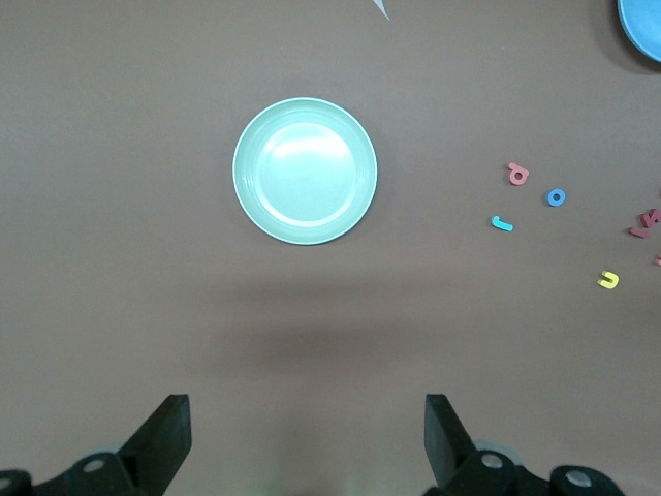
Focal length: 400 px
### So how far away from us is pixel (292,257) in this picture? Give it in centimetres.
About 58.8 cm.

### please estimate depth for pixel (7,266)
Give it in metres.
Estimated at 0.586 m.

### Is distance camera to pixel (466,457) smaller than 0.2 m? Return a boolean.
true

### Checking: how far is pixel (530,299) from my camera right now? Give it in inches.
Roughly 23.7 in.

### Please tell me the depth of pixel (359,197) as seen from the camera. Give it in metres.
Around 0.561 m.

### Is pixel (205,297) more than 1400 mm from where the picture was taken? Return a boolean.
false

